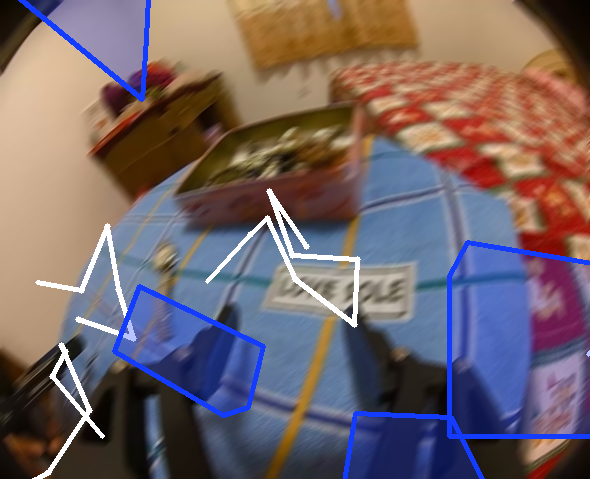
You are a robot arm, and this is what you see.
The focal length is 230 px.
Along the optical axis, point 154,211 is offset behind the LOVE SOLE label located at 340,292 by 183 mm.
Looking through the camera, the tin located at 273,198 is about 180 mm away.
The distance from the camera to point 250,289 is 165 mm.
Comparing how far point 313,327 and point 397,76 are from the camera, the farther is point 397,76.
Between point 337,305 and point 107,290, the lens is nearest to point 337,305.
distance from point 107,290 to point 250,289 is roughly 236 mm
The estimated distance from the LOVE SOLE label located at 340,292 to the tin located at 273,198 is 92 mm.
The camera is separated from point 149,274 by 225 mm.
